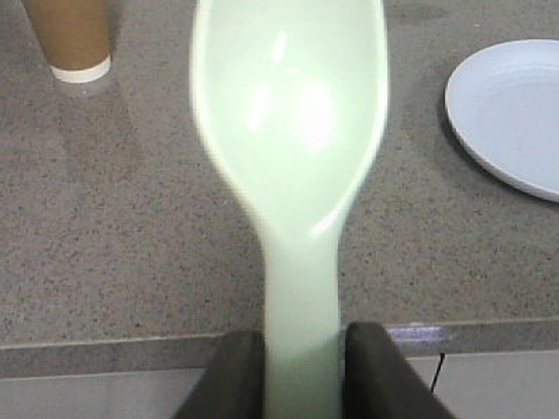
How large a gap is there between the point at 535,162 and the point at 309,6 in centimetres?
50.8

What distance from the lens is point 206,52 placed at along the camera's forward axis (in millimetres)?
146

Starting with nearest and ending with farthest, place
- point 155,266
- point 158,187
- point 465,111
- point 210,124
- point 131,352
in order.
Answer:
1. point 210,124
2. point 131,352
3. point 155,266
4. point 158,187
5. point 465,111

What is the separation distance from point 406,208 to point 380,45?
17.31 inches

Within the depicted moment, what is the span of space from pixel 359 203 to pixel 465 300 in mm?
122

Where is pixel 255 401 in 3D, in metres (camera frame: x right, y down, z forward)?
(-0.003, 0.026, 0.096)

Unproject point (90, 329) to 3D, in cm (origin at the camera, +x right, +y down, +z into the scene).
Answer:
(-13.5, 8.6, 50.4)

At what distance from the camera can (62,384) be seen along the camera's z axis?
1.784 feet

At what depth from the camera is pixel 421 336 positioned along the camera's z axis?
51.8 centimetres

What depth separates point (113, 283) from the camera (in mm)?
531

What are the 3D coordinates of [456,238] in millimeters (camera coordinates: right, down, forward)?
(144, 24, 561)

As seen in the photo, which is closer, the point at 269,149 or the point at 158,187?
the point at 269,149

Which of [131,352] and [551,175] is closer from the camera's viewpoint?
[131,352]

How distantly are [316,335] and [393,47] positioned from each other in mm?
667

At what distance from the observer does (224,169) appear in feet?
0.453

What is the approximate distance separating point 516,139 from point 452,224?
4.78 inches

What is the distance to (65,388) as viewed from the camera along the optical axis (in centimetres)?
54.9

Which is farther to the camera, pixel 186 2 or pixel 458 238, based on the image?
pixel 186 2

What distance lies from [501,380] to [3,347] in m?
0.394

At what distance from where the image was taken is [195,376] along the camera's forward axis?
54.5cm

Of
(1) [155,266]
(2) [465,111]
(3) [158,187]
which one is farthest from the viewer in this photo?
(2) [465,111]

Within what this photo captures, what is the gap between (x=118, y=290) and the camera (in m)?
0.527

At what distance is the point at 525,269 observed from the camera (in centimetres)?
54.1
